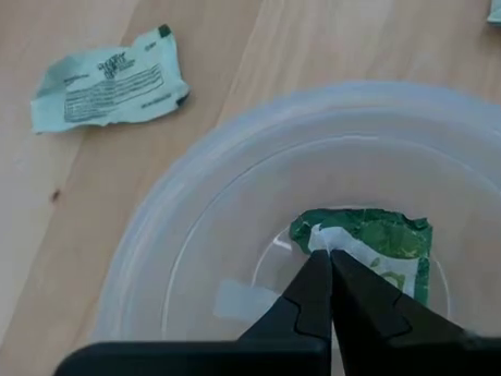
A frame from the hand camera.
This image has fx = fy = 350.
Question: Tell me the distance from the viewpoint to the pale green packet located at (x=112, y=85).
Answer: Its depth is about 128 mm.

Question: Tell me how long the pale green packet located at (x=112, y=85) is, end to end.
Answer: 58 mm or so.

